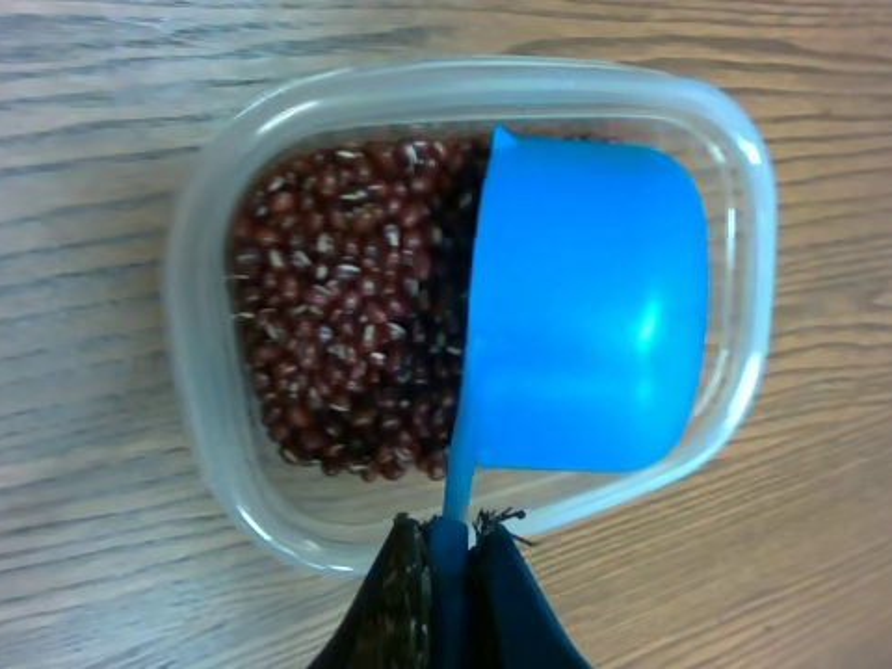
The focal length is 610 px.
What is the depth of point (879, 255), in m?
0.31
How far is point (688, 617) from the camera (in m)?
0.31
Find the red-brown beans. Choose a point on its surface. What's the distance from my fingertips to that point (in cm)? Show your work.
Where the fingertips would meet: at (465, 553), depth ~ 9.5 cm
Red-brown beans: at (342, 318), depth ~ 15.0 cm
Ahead = object depth - fingertip depth = 15.0 - 9.5 = 5.5 cm
Right of the fingertips ~ -3.0 cm
Down from the fingertips ~ -3.8 cm
Distance = sqrt(ahead**2 + right**2 + down**2) = sqrt(5.5**2 + (-3.0)**2 + (-3.8)**2) = 7.3 cm
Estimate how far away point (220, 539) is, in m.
0.20
